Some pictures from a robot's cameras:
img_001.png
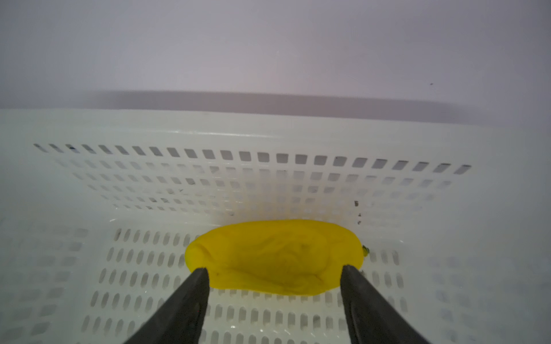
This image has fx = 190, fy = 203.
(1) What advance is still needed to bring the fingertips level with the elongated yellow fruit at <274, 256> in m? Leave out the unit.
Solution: 0.024
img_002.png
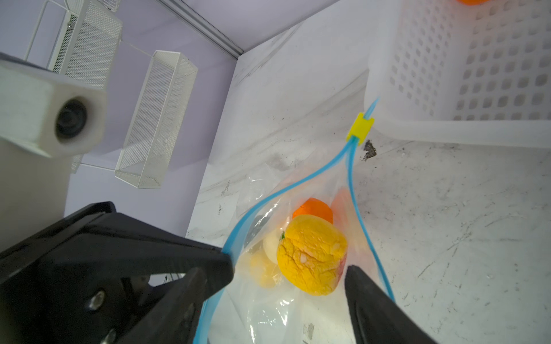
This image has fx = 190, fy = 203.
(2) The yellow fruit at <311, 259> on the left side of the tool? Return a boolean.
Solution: False
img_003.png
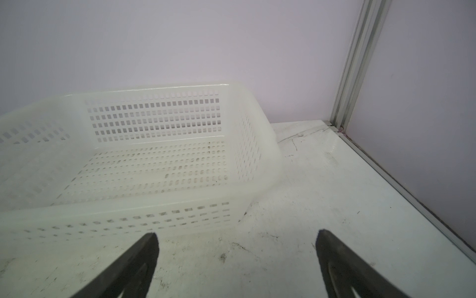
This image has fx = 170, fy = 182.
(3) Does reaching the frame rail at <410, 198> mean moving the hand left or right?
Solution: right
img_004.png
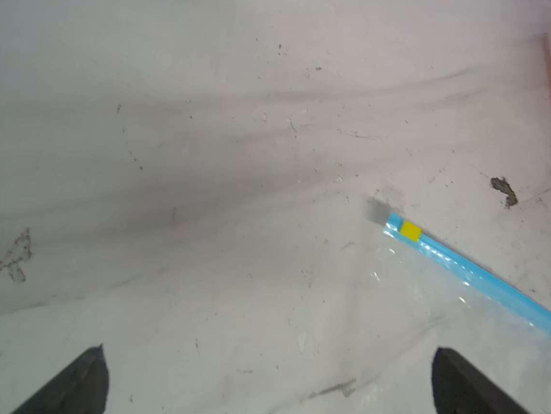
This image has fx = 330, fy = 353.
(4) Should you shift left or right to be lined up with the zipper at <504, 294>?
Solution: right
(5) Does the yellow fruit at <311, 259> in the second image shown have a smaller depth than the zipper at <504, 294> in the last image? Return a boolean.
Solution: True
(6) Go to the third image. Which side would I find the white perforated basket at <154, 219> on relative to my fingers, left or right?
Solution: left
